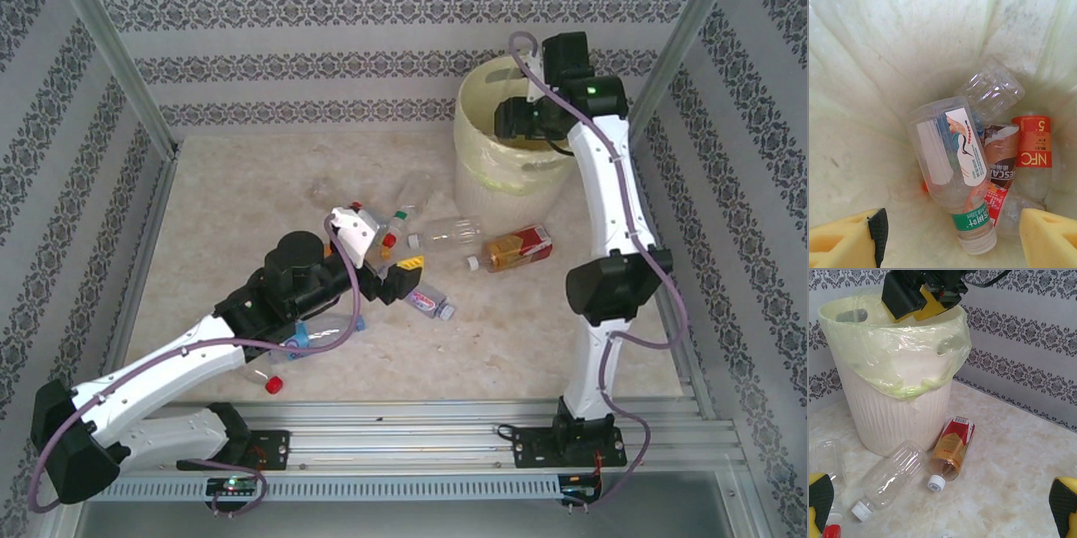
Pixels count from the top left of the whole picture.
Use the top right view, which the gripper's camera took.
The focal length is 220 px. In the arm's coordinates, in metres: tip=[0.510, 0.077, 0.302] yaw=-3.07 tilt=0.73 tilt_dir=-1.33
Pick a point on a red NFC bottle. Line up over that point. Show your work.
Red NFC bottle: at (1033, 148)
Where the gripper would land: (971, 205)
Error right in the picture ≈ 0.085 m
Error up in the picture ≈ 0.075 m
Picture right, in the arm's axes = (cos(yaw), sin(yaw)) = (cos(-3.07), sin(-3.07)) = (-0.997, -0.072)
Picture up, in the arm's axes = (-sin(yaw), cos(yaw)) = (0.072, -0.997)
Move = error right × picture right + error up × picture up = 0.085 × (-0.997, -0.072) + 0.075 × (0.072, -0.997) = (-0.079, -0.081) m
New position = tip + move = (0.510, 0.077) + (-0.079, -0.081) = (0.431, -0.004) m
Length of the move = √((-0.079)² + (-0.081)²) = 0.113 m
Lined up already (within 0.02 m)? 0.113 ≥ 0.02, so no
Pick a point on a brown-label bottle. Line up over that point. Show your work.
Brown-label bottle: at (1003, 162)
Where the gripper would land: (971, 205)
Error right in the picture ≈ 0.041 m
Error up in the picture ≈ 0.054 m
Picture right, in the arm's axes = (cos(yaw), sin(yaw)) = (cos(-3.07), sin(-3.07)) = (-0.997, -0.072)
Picture up, in the arm's axes = (-sin(yaw), cos(yaw)) = (0.072, -0.997)
Move = error right × picture right + error up × picture up = 0.041 × (-0.997, -0.072) + 0.054 × (0.072, -0.997) = (-0.037, -0.057) m
New position = tip + move = (0.510, 0.077) + (-0.037, -0.057) = (0.473, 0.020) m
Length of the move = √((-0.037)² + (-0.057)²) = 0.068 m
Lined up already (within 0.02 m)? 0.068 ≥ 0.02, so no
